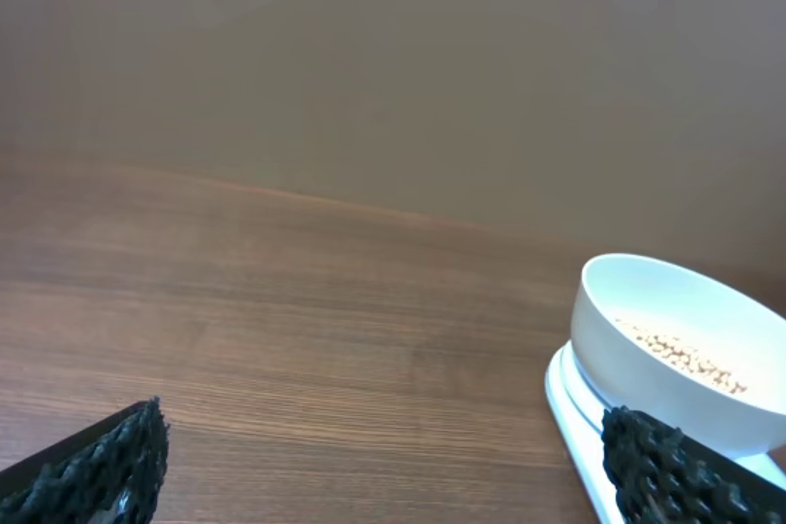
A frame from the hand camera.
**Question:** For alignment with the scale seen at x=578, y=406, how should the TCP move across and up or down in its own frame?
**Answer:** Right by 0.125 meters and down by 0.160 meters.

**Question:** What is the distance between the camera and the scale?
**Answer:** 0.325 meters.

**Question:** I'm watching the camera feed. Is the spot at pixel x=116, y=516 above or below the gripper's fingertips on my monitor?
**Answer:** Below.

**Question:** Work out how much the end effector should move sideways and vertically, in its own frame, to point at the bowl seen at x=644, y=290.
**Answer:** Right by 0.204 meters and down by 0.119 meters.

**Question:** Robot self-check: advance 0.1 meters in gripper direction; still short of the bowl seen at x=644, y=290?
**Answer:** Yep.

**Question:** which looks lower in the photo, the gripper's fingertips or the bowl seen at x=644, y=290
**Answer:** The gripper's fingertips.

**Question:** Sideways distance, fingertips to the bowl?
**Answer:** Right by 0.204 meters.

